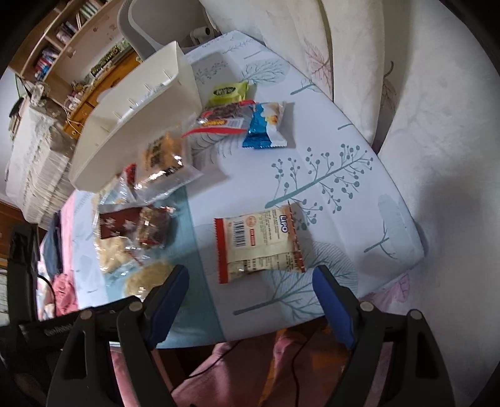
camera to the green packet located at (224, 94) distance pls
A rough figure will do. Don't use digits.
twenty-five centimetres

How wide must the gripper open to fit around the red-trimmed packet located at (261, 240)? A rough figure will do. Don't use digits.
eight centimetres

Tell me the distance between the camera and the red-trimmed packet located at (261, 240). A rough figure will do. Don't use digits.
eighteen centimetres

